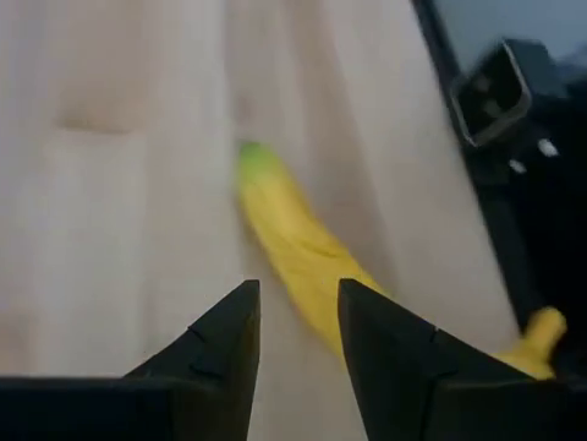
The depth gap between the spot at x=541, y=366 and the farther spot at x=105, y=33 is 0.037 meters.
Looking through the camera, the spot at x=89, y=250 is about 0.177 meters away.
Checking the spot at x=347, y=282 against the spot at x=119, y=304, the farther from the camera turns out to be the spot at x=119, y=304.
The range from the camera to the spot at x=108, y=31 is 0.227 meters.
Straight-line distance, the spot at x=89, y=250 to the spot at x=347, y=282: 0.131 meters.
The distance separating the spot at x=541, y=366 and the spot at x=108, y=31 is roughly 0.290 meters.
